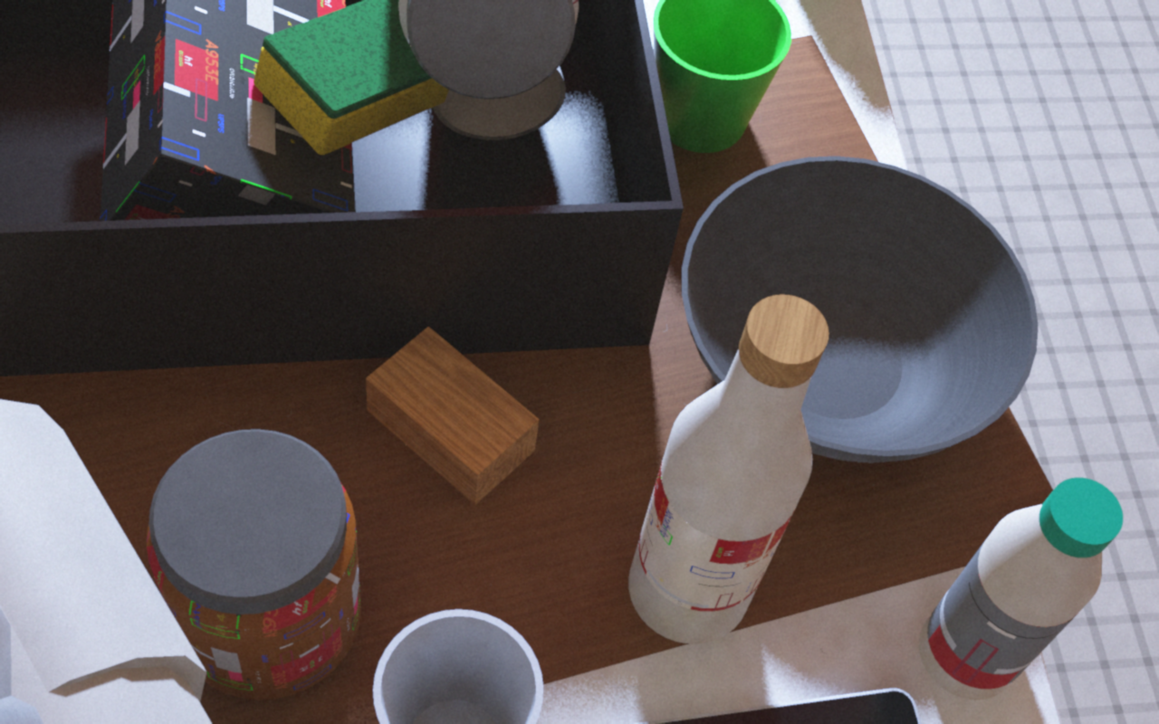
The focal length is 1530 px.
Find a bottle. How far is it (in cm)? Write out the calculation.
Pixel: (1020, 590)
Opposite edges: (980, 547), (1066, 626)
Size in pixels = √((1066 - 980)² + (626 - 547)²) = 117 px
Physical size ≈ 4.8 cm
Distance from the camera = focal length × physical size / size in pixels = 1530 × 4.8 / 117 = 62.8 cm
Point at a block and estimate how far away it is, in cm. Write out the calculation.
Pixel: (451, 414)
Opposite edges: (389, 359), (514, 468)
Size in pixels = √((514 - 389)² + (468 - 359)²) = 166 px
Physical size ≈ 8.3 cm
Distance from the camera = focal length × physical size / size in pixels = 1530 × 8.3 / 166 = 76.5 cm
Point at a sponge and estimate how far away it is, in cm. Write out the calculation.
Pixel: (345, 75)
Opposite edges: (320, 16), (371, 133)
Size in pixels = √((371 - 320)² + (133 - 16)²) = 128 px
Physical size ≈ 6.4 cm
Distance from the camera = focal length × physical size / size in pixels = 1530 × 6.4 / 128 = 76.5 cm
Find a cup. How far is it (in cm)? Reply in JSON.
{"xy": [721, 50], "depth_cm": 90.2}
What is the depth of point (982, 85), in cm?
180.0
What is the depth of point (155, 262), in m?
0.710
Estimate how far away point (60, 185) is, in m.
0.838
